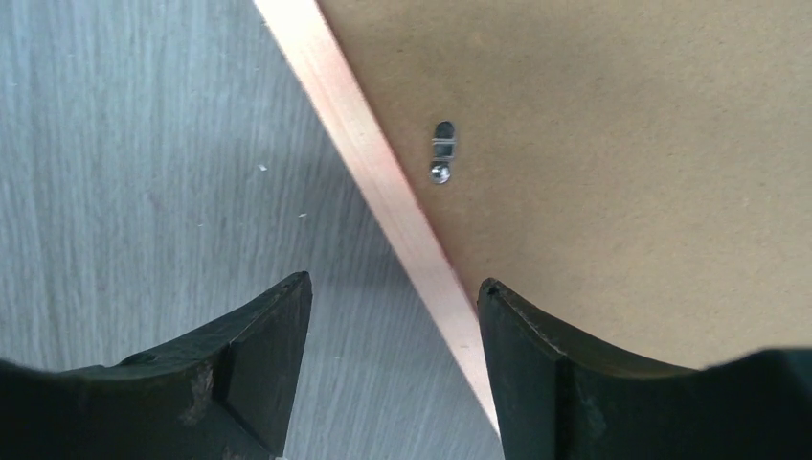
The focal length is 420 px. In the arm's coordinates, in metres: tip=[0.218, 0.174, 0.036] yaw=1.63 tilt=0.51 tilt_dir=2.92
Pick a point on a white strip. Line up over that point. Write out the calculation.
White strip: at (294, 19)
Going straight down, the gripper lands at: (383, 253)
Offset right in the image ≈ -0.027 m
Offset up in the image ≈ 0.086 m
Image right, in the arm's axes = (cos(yaw), sin(yaw)) = (cos(1.63), sin(1.63)) = (-0.059, 0.998)
Image up, in the arm's axes = (-sin(yaw), cos(yaw)) = (-0.998, -0.059)
Move = offset right × image right + offset up × image up = -0.027 × (-0.059, 0.998) + 0.086 × (-0.998, -0.059) = (-0.084, -0.032) m
Goal = tip + move = (0.218, 0.174) + (-0.084, -0.032) = (0.134, 0.142) m
Length of the move = √((-0.084)² + (-0.032)²) = 0.090 m
Already lined up (within 0.02 m)? 0.090 ≥ 0.02, so no
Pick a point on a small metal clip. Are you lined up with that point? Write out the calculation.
Small metal clip: at (443, 141)
Going straight down, the gripper lands at: (383, 253)
Offset right in the image ≈ 0.022 m
Offset up in the image ≈ 0.048 m
Image right, in the arm's axes = (cos(yaw), sin(yaw)) = (cos(1.63), sin(1.63)) = (-0.059, 0.998)
Image up, in the arm's axes = (-sin(yaw), cos(yaw)) = (-0.998, -0.059)
Move = offset right × image right + offset up × image up = 0.022 × (-0.059, 0.998) + 0.048 × (-0.998, -0.059) = (-0.049, 0.019) m
Goal = tip + move = (0.218, 0.174) + (-0.049, 0.019) = (0.169, 0.193) m
Length of the move = √((-0.049)² + 0.019²) = 0.053 m
Lined up (within 0.02 m)? 0.053 ≥ 0.02, so no
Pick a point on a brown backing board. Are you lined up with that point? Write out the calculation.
Brown backing board: at (624, 200)
Going straight down, the gripper lands at: (383, 253)
Offset right in the image ≈ 0.100 m
Offset up in the image ≈ 0.021 m
Image right, in the arm's axes = (cos(yaw), sin(yaw)) = (cos(1.63), sin(1.63)) = (-0.059, 0.998)
Image up, in the arm's axes = (-sin(yaw), cos(yaw)) = (-0.998, -0.059)
Move = offset right × image right + offset up × image up = 0.100 × (-0.059, 0.998) + 0.021 × (-0.998, -0.059) = (-0.027, 0.099) m
Goal = tip + move = (0.218, 0.174) + (-0.027, 0.099) = (0.191, 0.273) m
Length of the move = √((-0.027)² + 0.099²) = 0.103 m
Lined up (within 0.02 m)? 0.103 ≥ 0.02, so no
